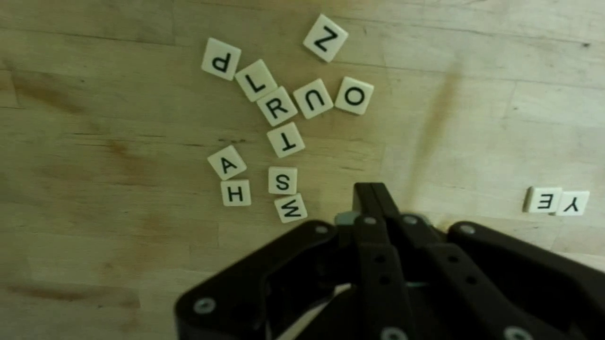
| depth reading for point <395, 215> | 13.4 centimetres |
| point <322, 214> z distance from camera | 24.4 centimetres |
| point <158, 170> z distance from camera | 23.2 centimetres |
| point <64, 165> z-depth | 23.1 centimetres |
| farther object (point <537, 190> | point <315, 229>) | point <537, 190> |
| Distance (point <158, 170>, point <315, 229>) | 15.3 centimetres |
